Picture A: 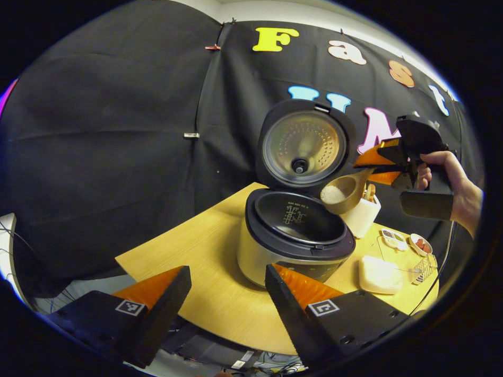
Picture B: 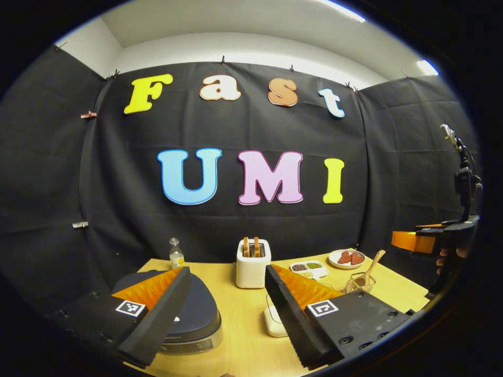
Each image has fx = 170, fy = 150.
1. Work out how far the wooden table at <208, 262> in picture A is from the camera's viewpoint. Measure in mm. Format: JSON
{"result_mm": 337}
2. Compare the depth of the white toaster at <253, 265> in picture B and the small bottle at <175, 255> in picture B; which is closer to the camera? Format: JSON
{"result": "white toaster"}
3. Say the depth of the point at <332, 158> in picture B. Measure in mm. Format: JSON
{"result_mm": 888}
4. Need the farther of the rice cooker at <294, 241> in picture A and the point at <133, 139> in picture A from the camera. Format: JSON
{"result": "point at <133, 139> in picture A"}
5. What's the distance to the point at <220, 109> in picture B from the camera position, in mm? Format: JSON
{"result_mm": 839}
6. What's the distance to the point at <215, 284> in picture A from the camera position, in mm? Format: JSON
{"result_mm": 282}
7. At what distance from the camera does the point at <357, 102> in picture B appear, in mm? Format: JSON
{"result_mm": 903}
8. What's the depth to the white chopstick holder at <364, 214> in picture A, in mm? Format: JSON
{"result_mm": 514}
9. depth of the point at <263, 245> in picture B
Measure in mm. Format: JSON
{"result_mm": 652}
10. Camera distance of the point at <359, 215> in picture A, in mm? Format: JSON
{"result_mm": 527}
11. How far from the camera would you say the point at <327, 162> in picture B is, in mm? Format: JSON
{"result_mm": 880}
